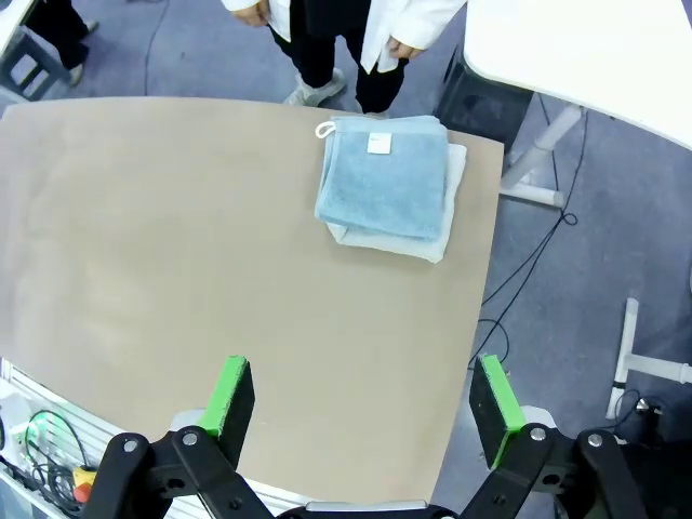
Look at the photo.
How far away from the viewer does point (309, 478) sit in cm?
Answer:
53.8
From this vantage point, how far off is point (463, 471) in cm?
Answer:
138.2
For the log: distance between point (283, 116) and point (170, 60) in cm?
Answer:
155.7
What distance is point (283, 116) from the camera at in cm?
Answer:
60.1
